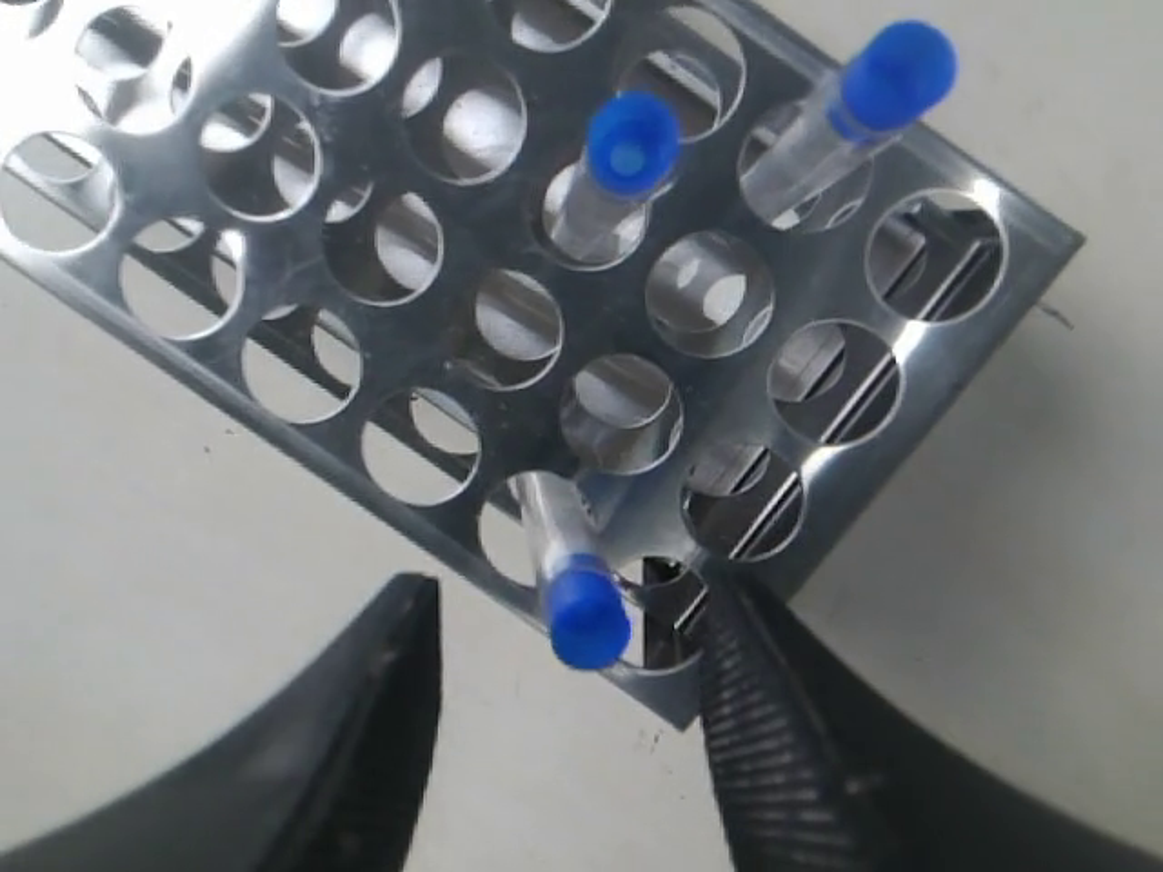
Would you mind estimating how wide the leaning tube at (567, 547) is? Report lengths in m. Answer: Roughly 0.01 m.
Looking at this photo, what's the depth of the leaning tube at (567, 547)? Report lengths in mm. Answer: Estimated at 137 mm.
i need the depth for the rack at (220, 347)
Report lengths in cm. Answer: The depth is 16 cm.
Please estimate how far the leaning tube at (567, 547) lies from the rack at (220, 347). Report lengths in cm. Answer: About 7 cm.
